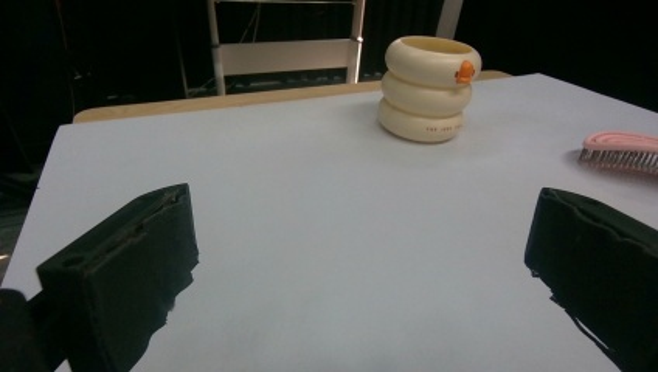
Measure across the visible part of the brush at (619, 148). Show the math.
Real size ≈ 4.2 cm
Edge pixels: (617, 170), (622, 133)
Size in pixels = sqrt((622 - 617)^2 + (170 - 133)^2) = 37 px
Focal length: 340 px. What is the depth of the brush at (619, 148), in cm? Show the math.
Depth = focal length * real size / size in pixels = 340 * 4.2 / 37 = 38.6 cm
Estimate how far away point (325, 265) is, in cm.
23.0
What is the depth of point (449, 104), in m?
0.358
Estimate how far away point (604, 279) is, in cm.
7.0
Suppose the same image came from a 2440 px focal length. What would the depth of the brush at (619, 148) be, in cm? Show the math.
Depth = focal length * real size / size in pixels = 2440 * 4.2 / 37 = 277.0 cm
